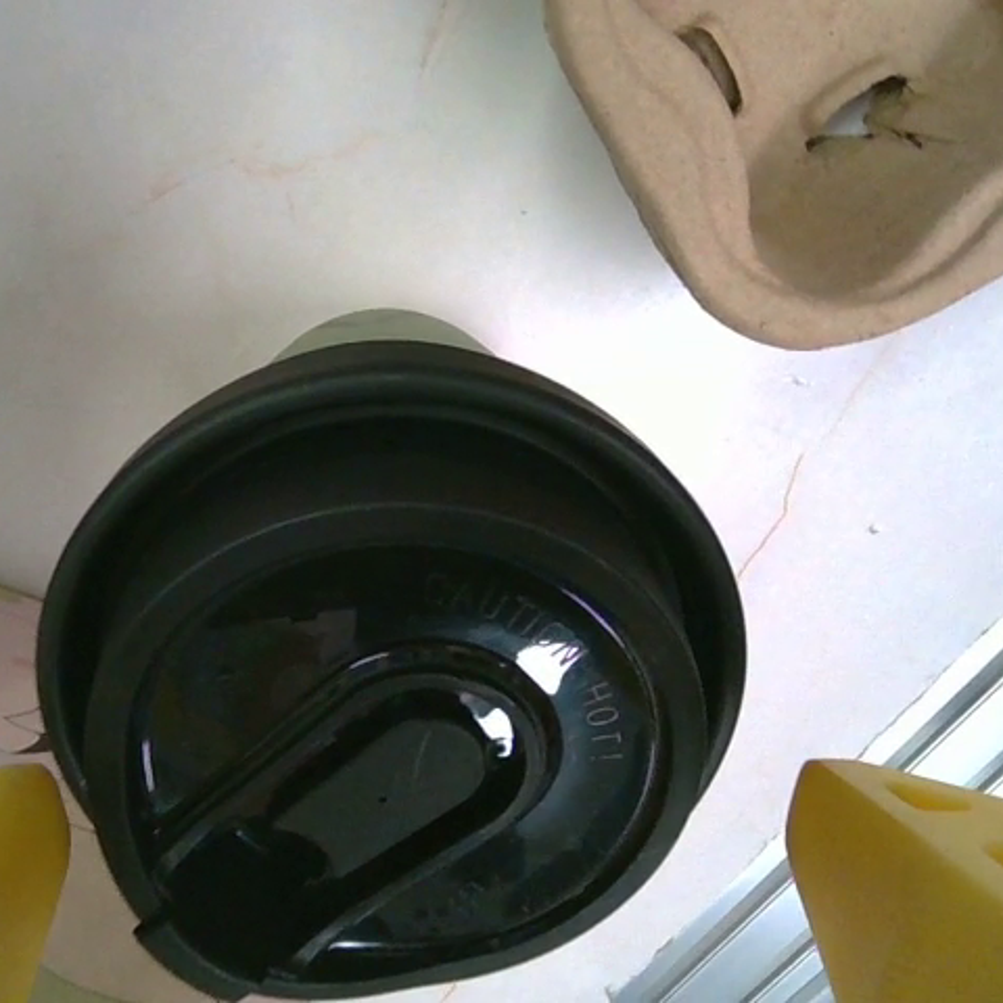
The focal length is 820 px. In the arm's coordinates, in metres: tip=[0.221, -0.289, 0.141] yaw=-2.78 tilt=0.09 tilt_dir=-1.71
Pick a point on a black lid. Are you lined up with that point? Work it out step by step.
Black lid: at (395, 648)
Where the gripper would land: (426, 806)
Error right in the picture ~ -0.004 m
Error up in the picture ~ 0.022 m
Picture right, in the arm's axes = (cos(yaw), sin(yaw)) = (cos(-2.78), sin(-2.78)) = (-0.935, -0.354)
Picture up, in the arm's axes = (-sin(yaw), cos(yaw)) = (0.354, -0.935)
Move = error right * picture right + error up * picture up = -0.004 * (-0.935, -0.354) + 0.022 * (0.354, -0.935) = (0.012, -0.019) m
New position = tip + move = (0.221, -0.289) + (0.012, -0.019) = (0.233, -0.308) m
Length of the move = sqrt(0.012**2 + (-0.019)**2) = 0.022 m
Lined up (within 0.02 m)? 0.022 >= 0.02, so no
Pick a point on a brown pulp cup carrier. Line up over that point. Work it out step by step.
Brown pulp cup carrier: at (836, 166)
Where the gripper would land: (426, 806)
Error right in the picture ~ 0.087 m
Error up in the picture ~ 0.069 m
Picture right, in the arm's axes = (cos(yaw), sin(yaw)) = (cos(-2.78), sin(-2.78)) = (-0.935, -0.354)
Picture up, in the arm's axes = (-sin(yaw), cos(yaw)) = (0.354, -0.935)
Move = error right * picture right + error up * picture up = 0.087 * (-0.935, -0.354) + 0.069 * (0.354, -0.935) = (-0.057, -0.095) m
New position = tip + move = (0.221, -0.289) + (-0.057, -0.095) = (0.164, -0.384) m
Length of the move = sqrt((-0.057)**2 + (-0.095)**2) = 0.111 m
Lined up to begin with (within 0.02 m)? 0.111 >= 0.02, so no
